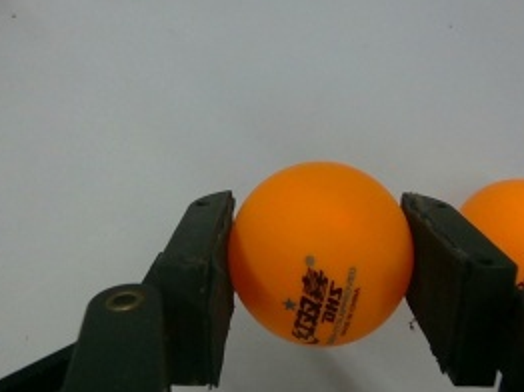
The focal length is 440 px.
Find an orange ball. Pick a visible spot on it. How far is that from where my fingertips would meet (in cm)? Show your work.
Where the fingertips would meet: at (315, 226), depth ≈ 11.2 cm
Orange ball: at (321, 255), depth ≈ 6.6 cm
Ahead = object depth - fingertip depth = 6.6 - 11.2 = -4.6 cm
Right of the fingertips ≈ -0.3 cm
Down from the fingertips ≈ 0.2 cm
Total distance = sqrt(ahead^2 + right^2 + down^2) = sqrt((-4.6)^2 + (-0.3)^2 + 0.2^2) = 4.6 cm
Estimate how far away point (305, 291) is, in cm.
6.7
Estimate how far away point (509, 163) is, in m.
0.175
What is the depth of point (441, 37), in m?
0.206
